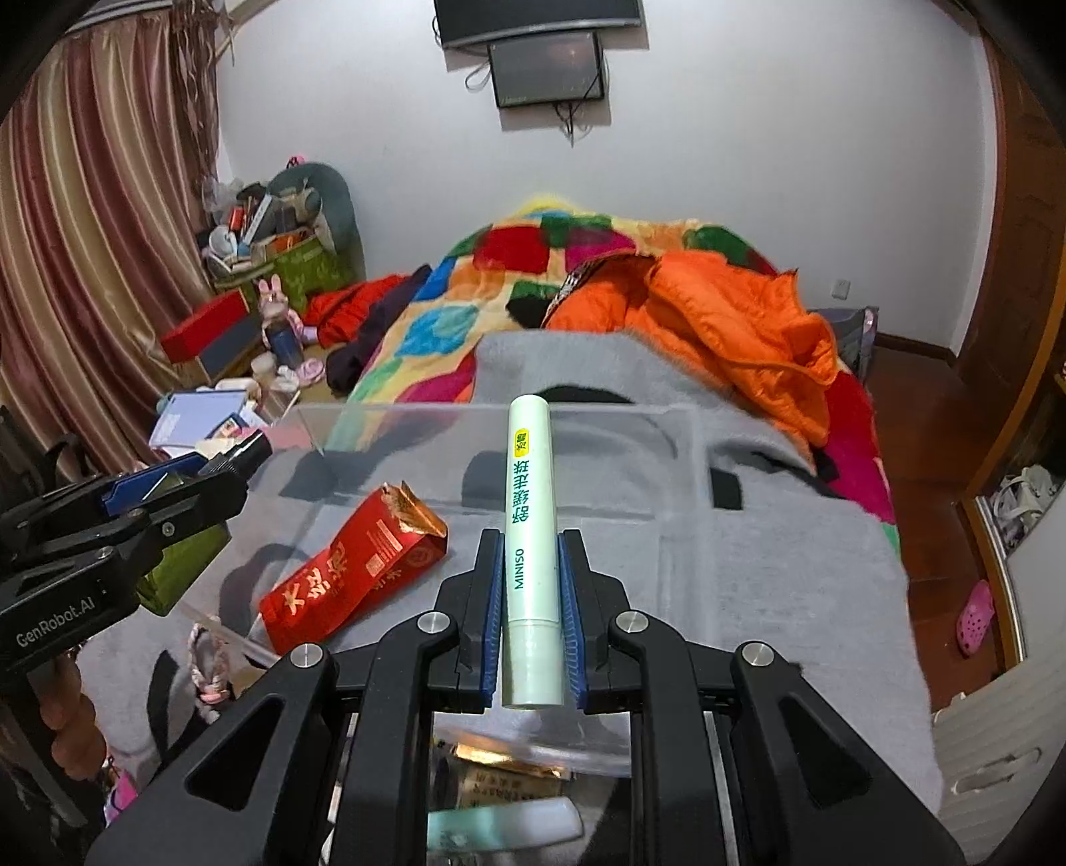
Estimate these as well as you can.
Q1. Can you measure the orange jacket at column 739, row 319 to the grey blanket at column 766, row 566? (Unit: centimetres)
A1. ~30.4 cm.

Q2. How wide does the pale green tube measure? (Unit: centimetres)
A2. ~1.4 cm.

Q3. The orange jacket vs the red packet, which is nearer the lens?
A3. The red packet.

